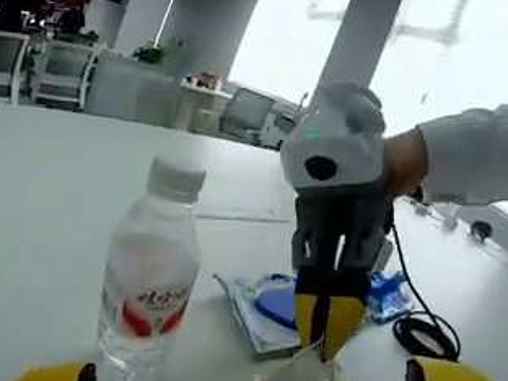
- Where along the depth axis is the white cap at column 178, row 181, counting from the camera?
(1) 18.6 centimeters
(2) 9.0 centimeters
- 1
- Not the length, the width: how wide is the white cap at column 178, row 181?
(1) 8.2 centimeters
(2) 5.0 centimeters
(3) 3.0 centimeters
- 3
